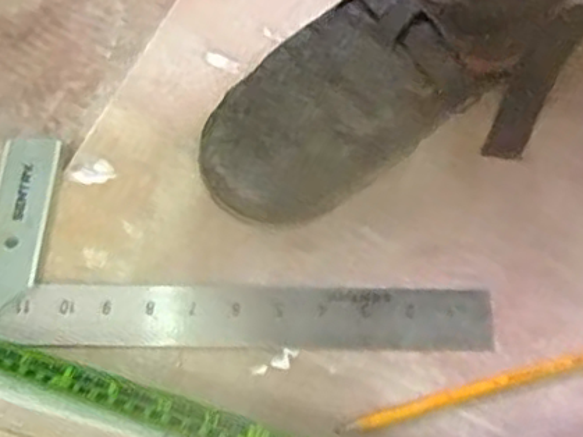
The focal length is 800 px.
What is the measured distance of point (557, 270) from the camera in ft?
1.55

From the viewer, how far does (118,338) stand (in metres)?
0.47

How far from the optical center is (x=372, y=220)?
0.50 meters

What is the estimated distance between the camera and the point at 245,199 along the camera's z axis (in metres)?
0.47

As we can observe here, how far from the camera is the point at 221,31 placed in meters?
0.58

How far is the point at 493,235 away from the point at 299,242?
119 mm

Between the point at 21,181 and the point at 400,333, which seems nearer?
the point at 400,333

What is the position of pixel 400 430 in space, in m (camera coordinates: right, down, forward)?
(0.059, 0.116, 0.432)

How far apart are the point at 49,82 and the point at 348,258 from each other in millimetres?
255

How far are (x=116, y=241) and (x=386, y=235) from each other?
167 millimetres

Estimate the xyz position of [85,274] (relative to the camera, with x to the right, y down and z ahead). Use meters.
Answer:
(-0.124, 0.034, 0.485)

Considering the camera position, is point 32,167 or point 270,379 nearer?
point 270,379

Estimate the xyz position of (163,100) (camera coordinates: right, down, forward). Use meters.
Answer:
(-0.088, -0.081, 0.549)

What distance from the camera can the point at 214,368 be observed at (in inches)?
17.90

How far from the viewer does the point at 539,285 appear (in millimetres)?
467

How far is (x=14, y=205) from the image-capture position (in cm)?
50.0

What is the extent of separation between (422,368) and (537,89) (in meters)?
0.20

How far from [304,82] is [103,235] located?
157 millimetres

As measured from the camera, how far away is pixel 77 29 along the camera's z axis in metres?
0.59

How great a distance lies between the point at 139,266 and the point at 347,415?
0.507 ft
